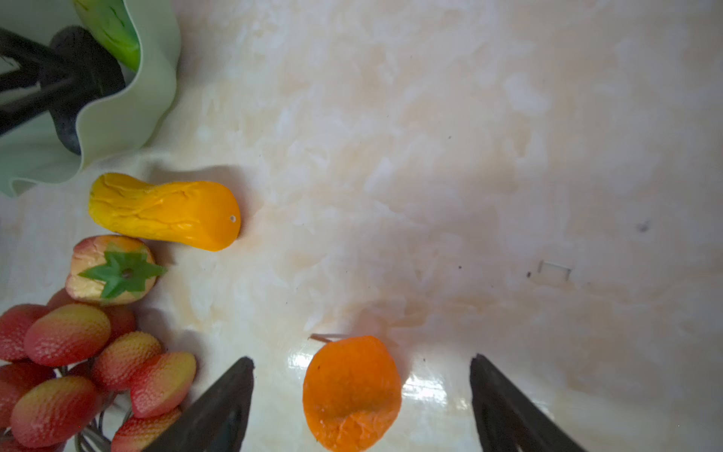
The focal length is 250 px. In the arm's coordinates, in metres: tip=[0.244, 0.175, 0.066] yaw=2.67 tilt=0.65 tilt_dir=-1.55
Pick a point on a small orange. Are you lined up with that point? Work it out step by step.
Small orange: at (352, 391)
Where the gripper would land, going straight down: (390, 325)
Error right in the image: about -0.008 m
Error up in the image: about -0.017 m
Image right, in the arm's axes = (cos(yaw), sin(yaw)) = (cos(2.67), sin(2.67)) = (-0.891, 0.454)
Image up, in the arm's axes = (-sin(yaw), cos(yaw)) = (-0.454, -0.891)
Move = error right * image right + error up * image up = -0.008 * (-0.891, 0.454) + (-0.017) * (-0.454, -0.891) = (0.015, 0.012) m
Target = tip + move = (0.244, 0.175) + (0.015, 0.012) = (0.259, 0.187) m
Length of the move = sqrt(0.015^2 + 0.012^2) = 0.019 m
Lined up (within 0.02 m)? 0.019 < 0.02, so yes
